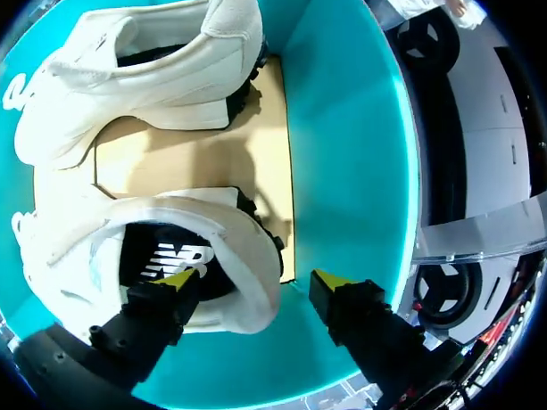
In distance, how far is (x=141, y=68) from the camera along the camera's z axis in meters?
0.062

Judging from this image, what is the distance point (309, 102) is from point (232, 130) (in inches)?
3.05

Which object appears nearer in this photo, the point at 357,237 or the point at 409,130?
the point at 409,130

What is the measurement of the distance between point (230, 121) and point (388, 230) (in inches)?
6.05

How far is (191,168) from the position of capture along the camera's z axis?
0.162 m

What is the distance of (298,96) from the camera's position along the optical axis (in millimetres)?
154

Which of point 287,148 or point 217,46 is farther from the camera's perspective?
point 287,148

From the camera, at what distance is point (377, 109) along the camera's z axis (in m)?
0.076

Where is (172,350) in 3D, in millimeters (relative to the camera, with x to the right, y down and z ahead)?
(-73, 109, 93)

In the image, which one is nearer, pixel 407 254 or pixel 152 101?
pixel 407 254

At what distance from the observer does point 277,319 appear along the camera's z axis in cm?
14.0

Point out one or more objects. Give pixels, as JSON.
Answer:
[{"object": "shoe", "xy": [73, 250]}]

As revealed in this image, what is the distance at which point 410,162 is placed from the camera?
0.066 m

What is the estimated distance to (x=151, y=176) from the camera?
0.495ft

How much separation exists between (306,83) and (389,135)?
0.099 m

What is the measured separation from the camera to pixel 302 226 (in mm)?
175

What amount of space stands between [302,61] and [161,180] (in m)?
0.171

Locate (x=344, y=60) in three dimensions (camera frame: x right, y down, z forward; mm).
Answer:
(46, -90, 86)
